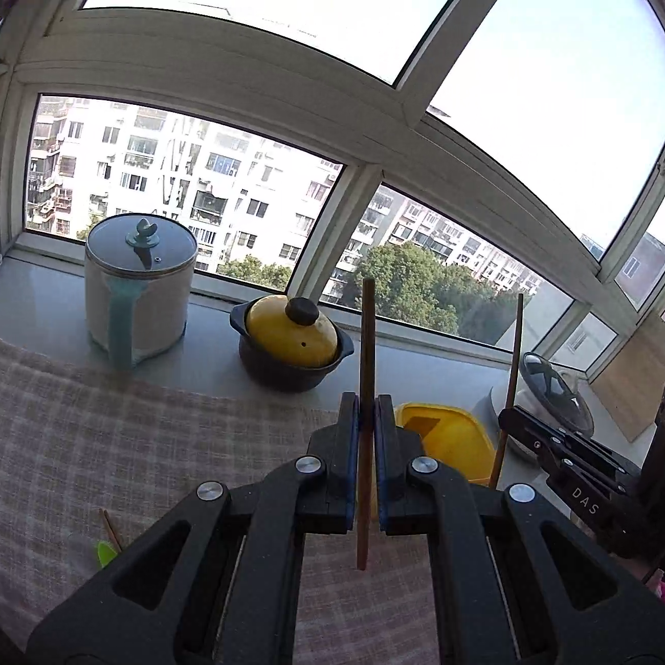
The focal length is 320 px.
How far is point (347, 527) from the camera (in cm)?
6.7
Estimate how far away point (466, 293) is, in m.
0.779
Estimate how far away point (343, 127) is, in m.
0.398
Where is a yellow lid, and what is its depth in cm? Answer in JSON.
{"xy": [290, 329], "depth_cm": 43.6}
